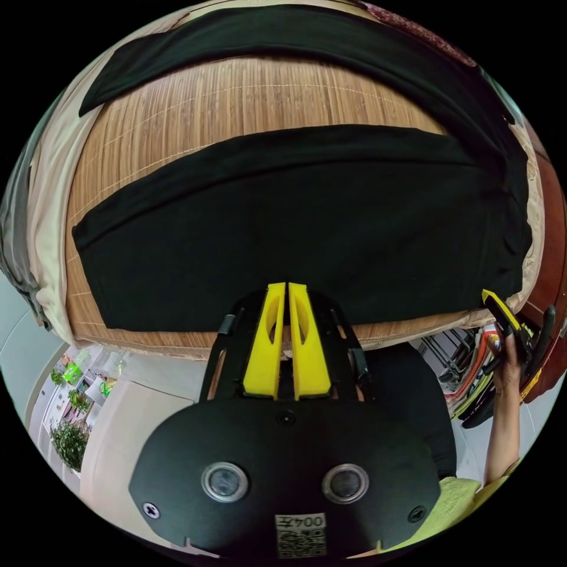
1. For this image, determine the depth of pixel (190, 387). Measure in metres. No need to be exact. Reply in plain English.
Estimated at 1.29 m.
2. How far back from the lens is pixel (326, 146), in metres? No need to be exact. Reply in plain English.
I'd estimate 0.12 m.
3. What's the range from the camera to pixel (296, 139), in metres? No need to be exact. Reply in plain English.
I'd estimate 0.12 m.
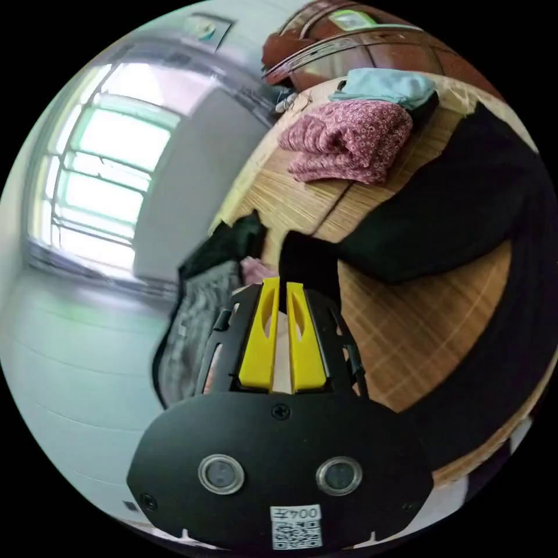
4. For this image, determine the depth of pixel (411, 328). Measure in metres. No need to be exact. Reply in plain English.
Estimated at 0.26 m.
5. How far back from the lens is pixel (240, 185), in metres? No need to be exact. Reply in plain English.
I'd estimate 1.03 m.
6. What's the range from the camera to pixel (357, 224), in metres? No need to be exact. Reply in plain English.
I'd estimate 0.38 m.
